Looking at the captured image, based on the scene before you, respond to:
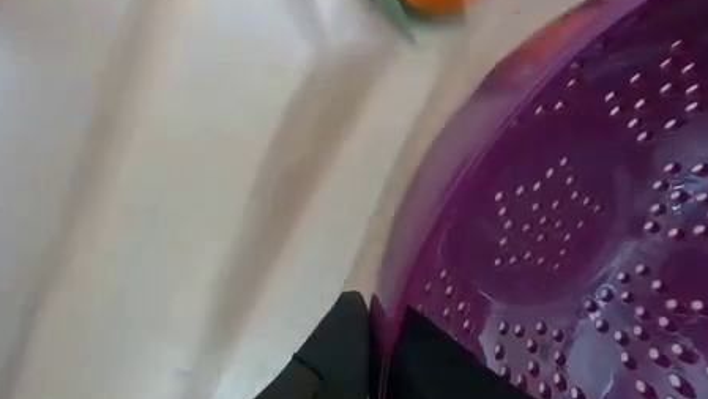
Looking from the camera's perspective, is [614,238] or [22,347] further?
[22,347]

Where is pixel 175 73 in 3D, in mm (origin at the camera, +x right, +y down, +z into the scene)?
(-58, -41, 166)

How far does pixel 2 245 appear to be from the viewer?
163 millimetres

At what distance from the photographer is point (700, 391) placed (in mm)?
131

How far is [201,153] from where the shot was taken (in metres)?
0.173

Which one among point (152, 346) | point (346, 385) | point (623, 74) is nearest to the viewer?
point (346, 385)

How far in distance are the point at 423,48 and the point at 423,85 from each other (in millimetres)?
13

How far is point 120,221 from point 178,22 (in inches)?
2.72

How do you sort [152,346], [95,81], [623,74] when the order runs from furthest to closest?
[152,346]
[95,81]
[623,74]

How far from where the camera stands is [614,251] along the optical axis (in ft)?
0.458

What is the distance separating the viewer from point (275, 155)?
179 mm

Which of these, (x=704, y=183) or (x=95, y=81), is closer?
(x=704, y=183)

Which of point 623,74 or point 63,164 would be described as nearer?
point 623,74

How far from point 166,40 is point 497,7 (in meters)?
0.114

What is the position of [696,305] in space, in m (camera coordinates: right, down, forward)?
(0.088, 0.027, 0.135)

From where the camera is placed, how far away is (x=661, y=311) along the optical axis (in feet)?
0.450

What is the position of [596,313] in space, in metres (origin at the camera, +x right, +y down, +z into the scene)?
(0.065, 0.031, 0.140)

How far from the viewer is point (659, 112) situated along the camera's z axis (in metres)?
0.126

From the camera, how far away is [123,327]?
17.9 centimetres

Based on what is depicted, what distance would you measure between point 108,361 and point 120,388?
0.040 ft

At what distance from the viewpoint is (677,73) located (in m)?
0.120

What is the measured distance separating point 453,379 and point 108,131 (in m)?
0.142

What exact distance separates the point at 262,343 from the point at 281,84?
0.318ft
